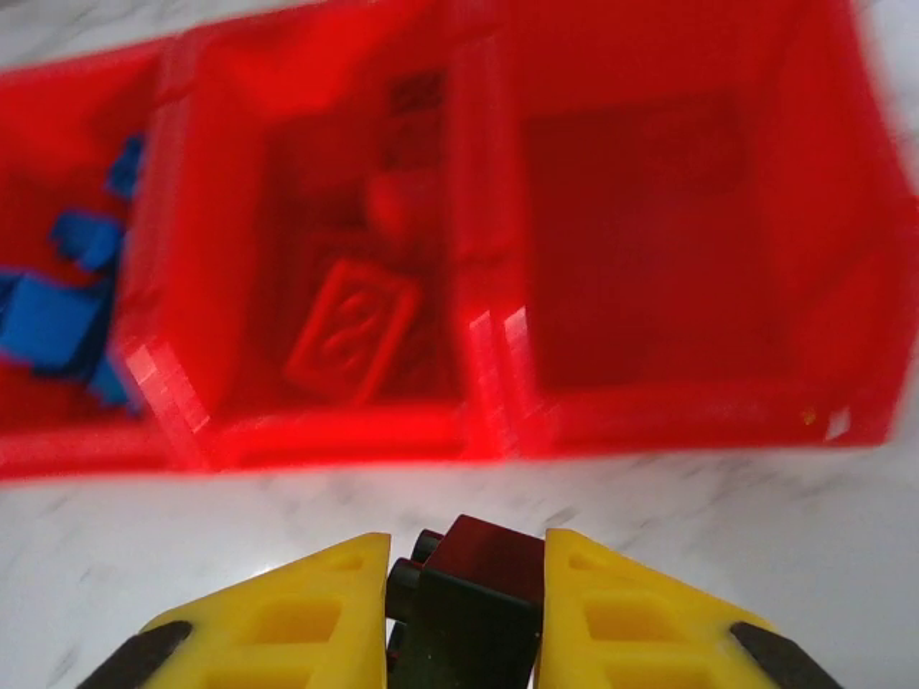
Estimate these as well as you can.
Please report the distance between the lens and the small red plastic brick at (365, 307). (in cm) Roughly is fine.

~21 cm

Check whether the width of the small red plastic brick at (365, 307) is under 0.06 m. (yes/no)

yes

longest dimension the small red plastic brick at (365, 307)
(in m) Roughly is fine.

~0.05 m

